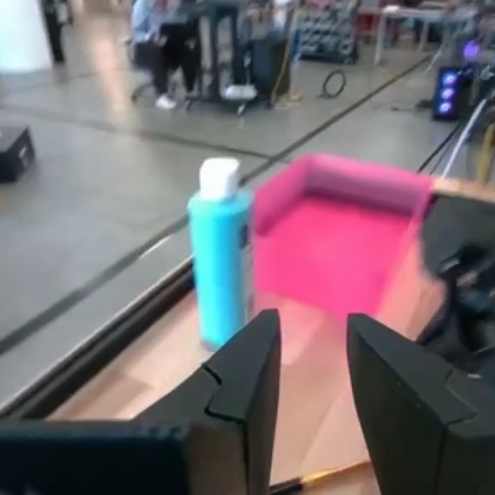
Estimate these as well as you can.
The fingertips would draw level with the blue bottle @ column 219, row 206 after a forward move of 23 cm.
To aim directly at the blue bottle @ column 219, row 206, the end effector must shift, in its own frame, down.
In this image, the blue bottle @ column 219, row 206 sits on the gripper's left.
